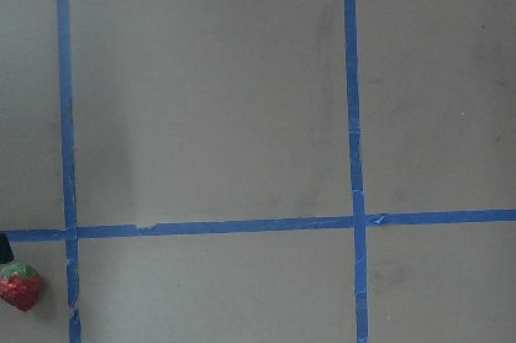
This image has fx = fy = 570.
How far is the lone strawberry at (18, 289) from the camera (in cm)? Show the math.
True size: about 3.5 cm
Opposite edges: (15, 306), (24, 263)
Size in pixels = sqrt((24 - 15)^2 + (306 - 263)^2) = 44 px
Depth = focal length * true size / size in pixels = 570 * 3.5 / 44 = 45.3 cm
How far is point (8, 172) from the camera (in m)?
0.476
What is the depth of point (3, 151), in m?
0.475
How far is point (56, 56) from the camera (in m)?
0.475
